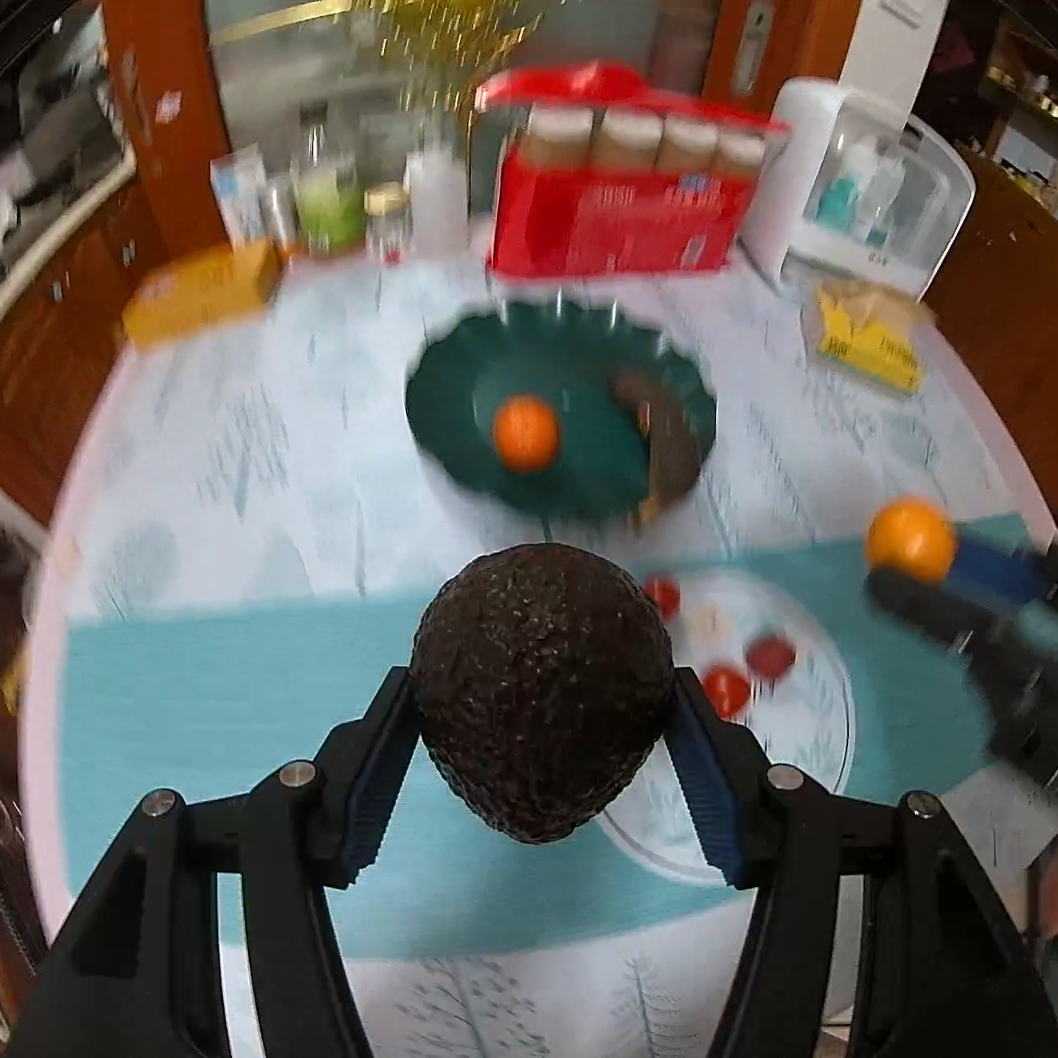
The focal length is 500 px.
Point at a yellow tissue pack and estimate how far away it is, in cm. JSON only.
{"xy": [860, 325], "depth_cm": 40.1}
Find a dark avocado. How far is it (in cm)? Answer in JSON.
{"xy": [544, 655], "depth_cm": 9.2}
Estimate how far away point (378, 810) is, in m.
0.081
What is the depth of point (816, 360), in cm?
44.9
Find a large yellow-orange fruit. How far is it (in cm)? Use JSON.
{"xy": [910, 534], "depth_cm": 12.5}
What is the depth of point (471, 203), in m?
0.550
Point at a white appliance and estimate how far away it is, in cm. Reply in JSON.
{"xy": [864, 192], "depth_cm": 40.6}
